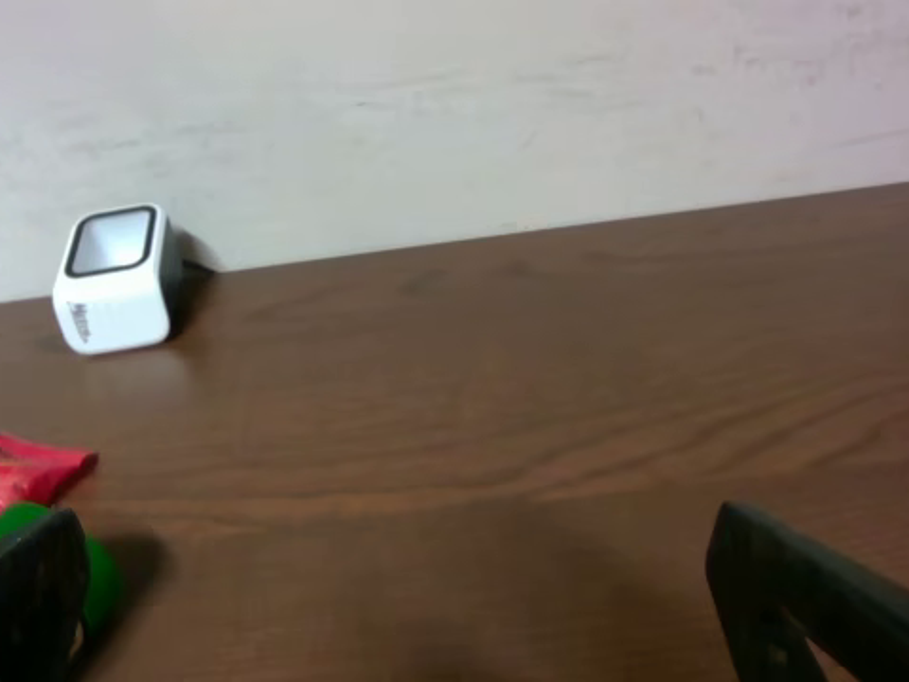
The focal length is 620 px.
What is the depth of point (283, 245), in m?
0.609
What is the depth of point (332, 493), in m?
0.337
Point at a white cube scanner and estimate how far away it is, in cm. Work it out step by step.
Location: (116, 292)
Edges: (54, 290), (180, 269)
Span in the image = √((180 - 54)² + (290 - 269)²) = 128 px
Actual span ≈ 10.1 cm
Distance = focal length · actual span / span in the image = 620 · 10.1 / 128 = 48.9 cm
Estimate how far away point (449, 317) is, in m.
0.481
